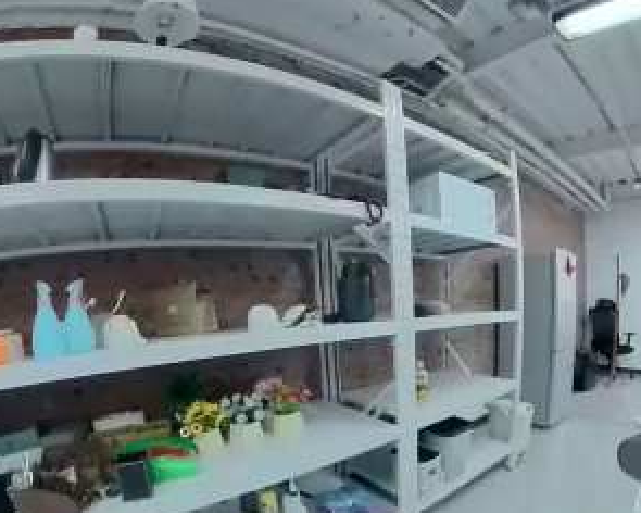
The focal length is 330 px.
Prompt: I need to know: is the spot at column 487, row 431 nearer the camera than the spot at column 492, row 390 is? (yes/no)
Response: No.

Prompt: I need to know: is the spot at column 227, row 479 nearer the camera than the spot at column 566, row 440 is? (yes/no)
Response: Yes.

Prompt: I need to know: is the spot at column 303, row 151 nearer the camera than the spot at column 244, row 111 is? (yes/no)
Response: No.

Prompt: Tell me the distance from the viewpoint to the spot at column 311, row 442. Use metres.
Response: Close to 1.03 m.

Prompt: Straight-line distance, the spot at column 227, row 479 to the spot at column 244, row 111? Use metres.
Response: It comes to 1.26 m.

